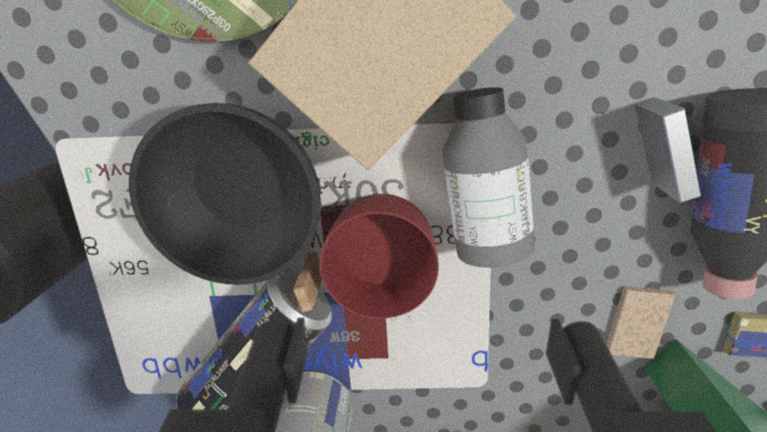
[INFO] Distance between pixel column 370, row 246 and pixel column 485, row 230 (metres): 0.094 meters
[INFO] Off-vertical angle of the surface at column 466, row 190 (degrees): 53 deg
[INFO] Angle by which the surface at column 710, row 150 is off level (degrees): 80 deg
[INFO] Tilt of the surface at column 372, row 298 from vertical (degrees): 4 deg
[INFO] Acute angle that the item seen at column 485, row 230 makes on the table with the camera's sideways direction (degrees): 80 deg
